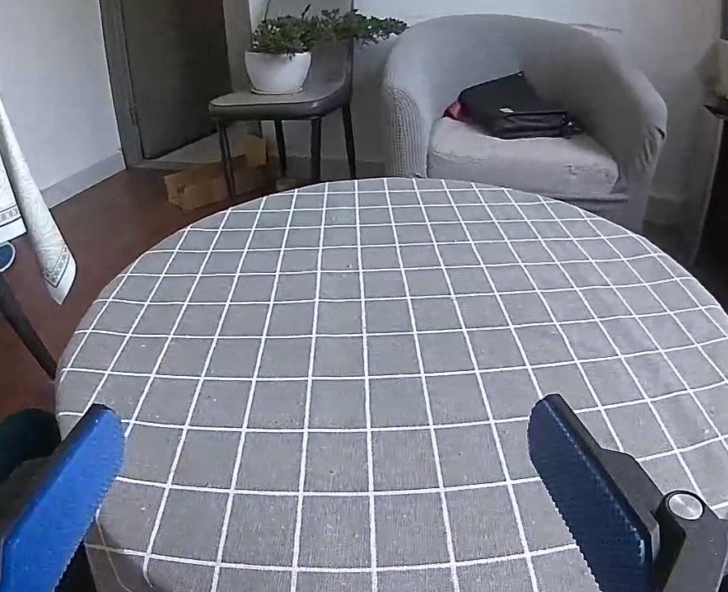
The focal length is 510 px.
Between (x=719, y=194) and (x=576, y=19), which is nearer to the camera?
(x=719, y=194)

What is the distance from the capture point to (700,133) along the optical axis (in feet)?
4.364

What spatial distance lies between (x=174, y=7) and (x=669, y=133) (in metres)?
2.497

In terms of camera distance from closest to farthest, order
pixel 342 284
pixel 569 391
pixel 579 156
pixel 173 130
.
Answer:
pixel 569 391 < pixel 342 284 < pixel 579 156 < pixel 173 130

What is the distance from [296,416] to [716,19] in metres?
1.813

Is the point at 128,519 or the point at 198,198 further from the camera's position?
the point at 198,198

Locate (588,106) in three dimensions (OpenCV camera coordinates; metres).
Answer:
(0.638, -0.512, 1.246)

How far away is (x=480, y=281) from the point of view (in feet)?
1.229

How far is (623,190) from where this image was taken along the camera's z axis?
3.615ft

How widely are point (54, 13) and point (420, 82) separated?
5.891 feet

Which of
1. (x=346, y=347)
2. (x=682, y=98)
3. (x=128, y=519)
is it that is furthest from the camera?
(x=682, y=98)

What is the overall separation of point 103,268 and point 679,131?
6.581 feet

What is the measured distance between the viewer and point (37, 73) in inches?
68.14

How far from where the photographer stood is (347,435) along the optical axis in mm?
253

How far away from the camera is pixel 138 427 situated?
252 millimetres

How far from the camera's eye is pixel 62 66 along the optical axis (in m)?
1.843

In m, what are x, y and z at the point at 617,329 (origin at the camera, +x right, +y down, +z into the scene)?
(0.173, 0.025, 0.314)

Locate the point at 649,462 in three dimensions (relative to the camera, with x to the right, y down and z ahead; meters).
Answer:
(0.147, 0.087, 0.220)

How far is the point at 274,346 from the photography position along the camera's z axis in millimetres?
315

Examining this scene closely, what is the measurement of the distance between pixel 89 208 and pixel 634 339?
7.161 ft

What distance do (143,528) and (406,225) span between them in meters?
0.340

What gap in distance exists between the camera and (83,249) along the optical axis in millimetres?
1600
